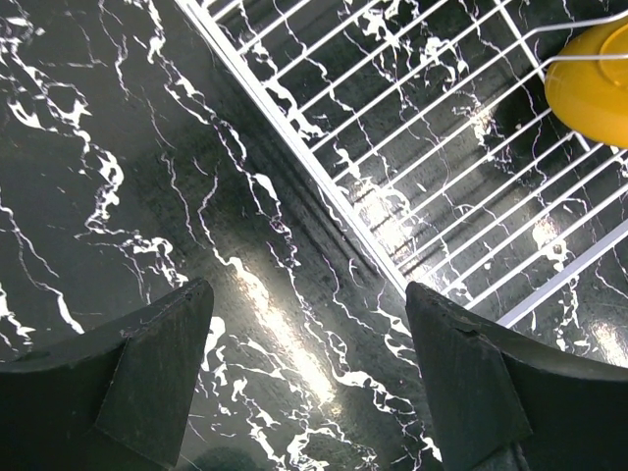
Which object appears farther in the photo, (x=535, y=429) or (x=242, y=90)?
(x=242, y=90)

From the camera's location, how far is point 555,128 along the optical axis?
337 millimetres

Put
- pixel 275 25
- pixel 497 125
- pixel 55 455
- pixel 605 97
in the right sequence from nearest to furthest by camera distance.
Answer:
pixel 55 455 → pixel 605 97 → pixel 275 25 → pixel 497 125

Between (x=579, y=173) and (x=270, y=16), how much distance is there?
0.30 m

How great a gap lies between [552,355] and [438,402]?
0.145 ft

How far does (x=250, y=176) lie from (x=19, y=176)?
7.21 inches

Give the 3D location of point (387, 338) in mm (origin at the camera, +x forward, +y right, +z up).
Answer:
(345, 65, -89)

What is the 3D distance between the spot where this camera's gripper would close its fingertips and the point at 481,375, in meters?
0.08

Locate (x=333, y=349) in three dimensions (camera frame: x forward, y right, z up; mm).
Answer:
(341, 16, -99)

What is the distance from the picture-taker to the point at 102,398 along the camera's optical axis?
6.9 cm

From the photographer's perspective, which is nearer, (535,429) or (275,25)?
(535,429)

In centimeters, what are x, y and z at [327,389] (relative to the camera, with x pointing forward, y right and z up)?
(34.5, 1.1, -13.6)

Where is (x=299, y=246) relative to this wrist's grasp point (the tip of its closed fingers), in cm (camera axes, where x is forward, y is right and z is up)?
(17.9, -1.1, 1.3)

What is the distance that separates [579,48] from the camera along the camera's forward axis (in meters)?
0.29

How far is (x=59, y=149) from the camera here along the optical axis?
0.990ft

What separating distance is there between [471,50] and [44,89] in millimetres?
349

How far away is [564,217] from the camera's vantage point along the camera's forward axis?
13.68 inches

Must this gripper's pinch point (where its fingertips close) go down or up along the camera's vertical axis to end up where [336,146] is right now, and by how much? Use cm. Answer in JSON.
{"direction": "up", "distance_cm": 9.7}

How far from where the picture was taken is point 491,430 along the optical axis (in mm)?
81

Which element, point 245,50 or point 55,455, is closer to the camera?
point 55,455

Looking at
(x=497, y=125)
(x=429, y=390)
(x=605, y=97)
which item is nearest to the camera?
(x=429, y=390)

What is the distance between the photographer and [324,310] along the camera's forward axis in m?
0.34

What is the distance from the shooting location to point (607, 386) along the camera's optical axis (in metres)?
0.05

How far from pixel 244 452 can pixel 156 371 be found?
29.9cm

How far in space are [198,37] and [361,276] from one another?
0.24 m

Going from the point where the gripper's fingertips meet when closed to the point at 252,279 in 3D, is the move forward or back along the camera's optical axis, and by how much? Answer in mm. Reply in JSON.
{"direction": "forward", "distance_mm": 178}

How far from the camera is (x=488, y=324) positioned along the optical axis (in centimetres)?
9.9
